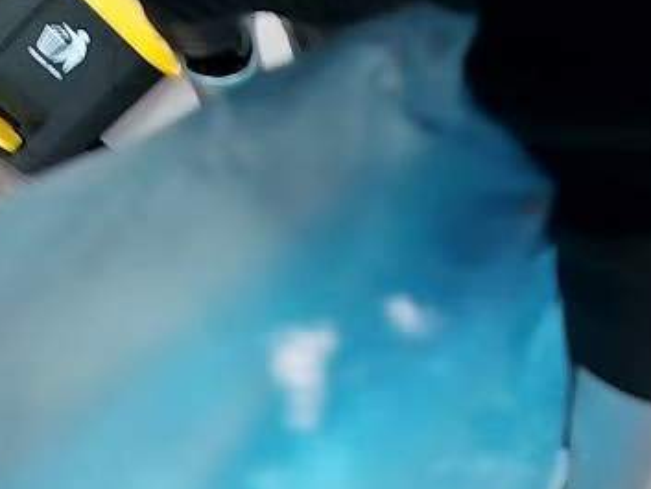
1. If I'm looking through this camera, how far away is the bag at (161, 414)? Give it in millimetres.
around 142 mm
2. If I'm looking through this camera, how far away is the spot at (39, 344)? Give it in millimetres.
around 159 mm
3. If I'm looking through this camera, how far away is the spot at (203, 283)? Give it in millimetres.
around 178 mm
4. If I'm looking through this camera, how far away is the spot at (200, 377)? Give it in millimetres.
around 144 mm
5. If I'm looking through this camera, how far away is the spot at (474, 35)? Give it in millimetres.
around 65 mm
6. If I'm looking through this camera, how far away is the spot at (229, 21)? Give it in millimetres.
around 96 mm
